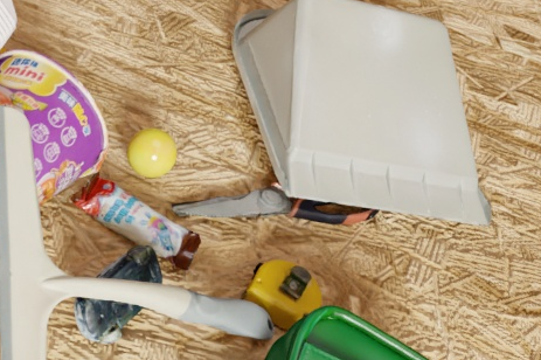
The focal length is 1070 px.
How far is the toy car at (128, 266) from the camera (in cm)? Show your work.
Edge pixels: (155, 254), (82, 335)
Physical size ≈ 7.8 cm
Size in pixels = √((155 − 82)² + (335 − 254)²) = 109 px
Distance from the camera = focal length × physical size / size in pixels = 1070 × 7.8 / 109 = 76.6 cm
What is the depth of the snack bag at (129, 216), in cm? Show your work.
Edge pixels: (82, 187), (194, 256)
Physical size ≈ 10.1 cm
Size in pixels = √((194 − 82)² + (256 − 187)²) = 132 px
Distance from the camera = focal length × physical size / size in pixels = 1070 × 10.1 / 132 = 81.9 cm
